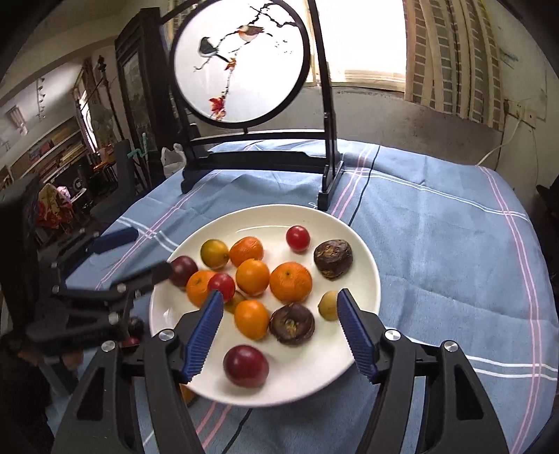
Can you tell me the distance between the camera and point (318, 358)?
16.8 cm

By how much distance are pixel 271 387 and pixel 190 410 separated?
0.093 meters

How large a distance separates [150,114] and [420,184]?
5.372 feet

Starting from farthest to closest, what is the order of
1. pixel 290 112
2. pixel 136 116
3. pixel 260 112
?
pixel 136 116
pixel 290 112
pixel 260 112

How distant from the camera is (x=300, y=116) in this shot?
3.179ft

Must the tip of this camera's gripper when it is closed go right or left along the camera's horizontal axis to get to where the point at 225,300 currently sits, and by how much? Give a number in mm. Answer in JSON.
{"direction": "left", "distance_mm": 57}

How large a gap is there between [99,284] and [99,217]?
1.684 m

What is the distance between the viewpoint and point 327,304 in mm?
191

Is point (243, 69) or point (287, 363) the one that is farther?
point (243, 69)

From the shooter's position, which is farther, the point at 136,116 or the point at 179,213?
the point at 136,116

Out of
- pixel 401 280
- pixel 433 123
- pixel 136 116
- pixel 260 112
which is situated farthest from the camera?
pixel 136 116

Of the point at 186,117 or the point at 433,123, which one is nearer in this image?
the point at 186,117

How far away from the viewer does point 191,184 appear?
487mm

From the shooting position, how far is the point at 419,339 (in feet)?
0.543

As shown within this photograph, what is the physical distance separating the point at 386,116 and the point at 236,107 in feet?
2.495

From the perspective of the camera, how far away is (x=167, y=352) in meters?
0.066

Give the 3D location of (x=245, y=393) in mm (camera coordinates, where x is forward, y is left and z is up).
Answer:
(143, 30, -129)

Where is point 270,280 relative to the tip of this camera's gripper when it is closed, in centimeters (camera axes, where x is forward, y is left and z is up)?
(8.7, 1.2, -0.7)

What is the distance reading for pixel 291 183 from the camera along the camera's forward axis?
420 millimetres

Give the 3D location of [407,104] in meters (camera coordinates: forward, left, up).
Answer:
(0.680, -0.551, 0.579)

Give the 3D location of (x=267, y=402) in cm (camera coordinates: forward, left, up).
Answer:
(12.6, 1.0, -12.2)

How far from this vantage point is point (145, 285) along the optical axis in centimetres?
13.0

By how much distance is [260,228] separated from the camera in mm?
304

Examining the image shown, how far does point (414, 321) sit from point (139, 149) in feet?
6.314

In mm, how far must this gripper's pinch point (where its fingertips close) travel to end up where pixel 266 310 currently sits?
69

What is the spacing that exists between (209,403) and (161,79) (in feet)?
5.636

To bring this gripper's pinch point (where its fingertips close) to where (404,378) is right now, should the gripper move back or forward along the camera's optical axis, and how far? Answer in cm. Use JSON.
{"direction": "back", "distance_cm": 7.8}
